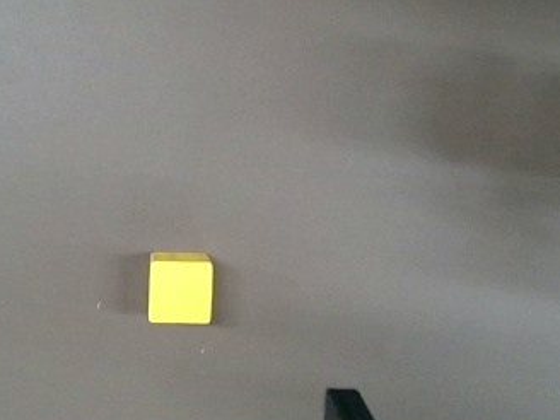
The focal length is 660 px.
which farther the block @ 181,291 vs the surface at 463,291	The surface at 463,291.
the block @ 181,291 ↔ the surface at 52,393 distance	6.2 inches.
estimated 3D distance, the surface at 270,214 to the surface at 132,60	7.0 inches.
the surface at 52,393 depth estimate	22.2 inches.
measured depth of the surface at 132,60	21.6 inches.
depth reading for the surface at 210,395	23.1 inches.
